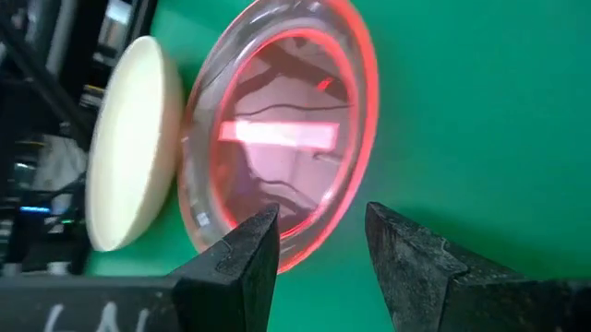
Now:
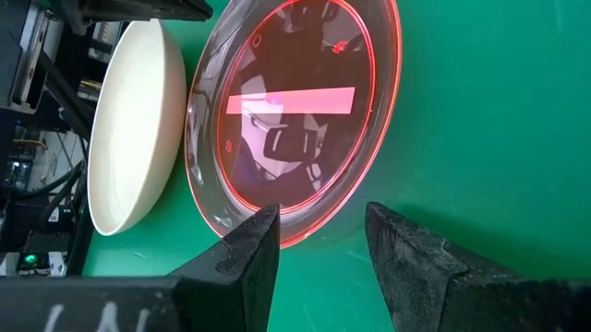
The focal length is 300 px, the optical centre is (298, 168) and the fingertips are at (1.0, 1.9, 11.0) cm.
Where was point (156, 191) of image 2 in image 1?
[154, 208]
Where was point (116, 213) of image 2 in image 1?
[115, 228]
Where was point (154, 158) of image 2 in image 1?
[151, 178]
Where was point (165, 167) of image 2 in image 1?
[162, 186]
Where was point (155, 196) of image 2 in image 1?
[153, 213]
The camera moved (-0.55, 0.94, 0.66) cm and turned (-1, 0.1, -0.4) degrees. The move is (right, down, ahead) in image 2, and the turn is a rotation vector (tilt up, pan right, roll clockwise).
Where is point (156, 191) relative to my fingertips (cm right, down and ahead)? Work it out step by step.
Match in image 1: (154, 208)
Lens distortion: small
Corrected for the turn = (154, 208) rotated by (1, -0.1, 0.4) degrees = (153, 202)
Shift in y = 202 - 191 = 11 px
Pixels from centre = 202 - 168 = 34 px
Depth = (focal length * move down - pixels from centre * move ahead) / shift = (300 * 0.94 - 34 * 0.66) / 11 = (282 - 22.44) / 11 = 259.56 / 11 = 23.6 cm
Right of the camera = (x - centre x) * depth / focal length = (156 - 298) * 23.6 / 300 = -11.2 cm
Down from the camera = (y - centre y) * depth / focal length = (191 - 168) * 23.6 / 300 = 1.8 cm
Offset = (right, down, depth) - fingertips = (-11.2, 1.8, 23.6) - (1.0, 1.9, 11.0) = (-12.2, -0.1, 12.6) cm
Would closing now pinch that exact spot? no
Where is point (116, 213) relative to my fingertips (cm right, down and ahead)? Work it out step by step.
Match in image 1: (115, 228)
Lens distortion: small
Corrected for the turn = (115, 228) rotated by (1, -0.1, 0.4) degrees = (114, 221)
Shift in y = 221 - 213 = 8 px, too small to triangulate
Depth by eye: about 29.5 cm
Right of the camera = (x - centre x) * depth / focal length = (116 - 298) * 29.5 / 300 = -17.9 cm
Down from the camera = (y - centre y) * depth / focal length = (213 - 168) * 29.5 / 300 = 4.4 cm
Offset = (right, down, depth) - fingertips = (-17.9, 4.4, 29.5) - (1.0, 1.9, 11.0) = (-18.9, 2.5, 18.5) cm
Would closing now pinch that exact spot? no
